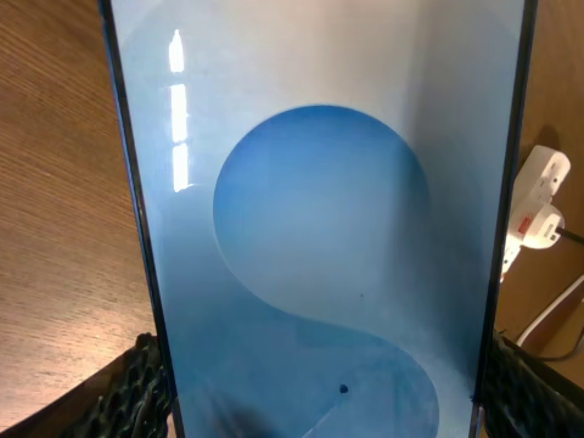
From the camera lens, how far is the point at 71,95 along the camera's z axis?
0.690 feet

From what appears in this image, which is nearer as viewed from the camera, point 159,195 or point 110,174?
point 159,195

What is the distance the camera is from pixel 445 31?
0.237ft

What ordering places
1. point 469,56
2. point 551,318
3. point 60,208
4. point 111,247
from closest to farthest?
point 469,56 → point 60,208 → point 111,247 → point 551,318

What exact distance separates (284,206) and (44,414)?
54 mm

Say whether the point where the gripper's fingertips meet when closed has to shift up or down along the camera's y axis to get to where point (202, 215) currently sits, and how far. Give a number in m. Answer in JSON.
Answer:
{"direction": "up", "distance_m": 0.035}

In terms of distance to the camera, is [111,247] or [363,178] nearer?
[363,178]

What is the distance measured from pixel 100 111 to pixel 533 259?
1.846ft

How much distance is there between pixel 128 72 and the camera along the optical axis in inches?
3.11

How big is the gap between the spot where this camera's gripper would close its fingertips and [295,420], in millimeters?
18

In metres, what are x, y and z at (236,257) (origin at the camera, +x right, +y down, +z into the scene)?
(-0.012, 0.008, 0.088)

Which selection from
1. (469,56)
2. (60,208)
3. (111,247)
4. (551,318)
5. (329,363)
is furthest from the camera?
(551,318)

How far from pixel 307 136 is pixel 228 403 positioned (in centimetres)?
6.6

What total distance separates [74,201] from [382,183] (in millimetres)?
207

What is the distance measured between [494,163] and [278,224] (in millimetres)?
48

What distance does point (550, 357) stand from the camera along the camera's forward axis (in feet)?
2.358

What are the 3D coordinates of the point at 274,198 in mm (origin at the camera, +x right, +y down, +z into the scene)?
(-3, -4, 84)

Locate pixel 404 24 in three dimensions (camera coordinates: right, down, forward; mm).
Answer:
(21, -37, 73)

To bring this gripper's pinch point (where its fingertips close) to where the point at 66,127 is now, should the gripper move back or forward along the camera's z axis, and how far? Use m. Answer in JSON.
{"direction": "forward", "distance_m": 0.121}

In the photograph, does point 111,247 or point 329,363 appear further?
point 111,247

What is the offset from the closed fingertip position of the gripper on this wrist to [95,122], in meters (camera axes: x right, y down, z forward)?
(-0.112, -0.085, 0.125)

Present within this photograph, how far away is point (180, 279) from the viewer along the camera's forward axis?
90mm

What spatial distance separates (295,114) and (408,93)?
0.023 m

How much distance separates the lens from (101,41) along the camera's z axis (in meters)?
0.205

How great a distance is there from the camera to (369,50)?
0.245ft

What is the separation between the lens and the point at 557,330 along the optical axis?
2.370ft

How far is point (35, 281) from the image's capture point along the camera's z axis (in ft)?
0.802
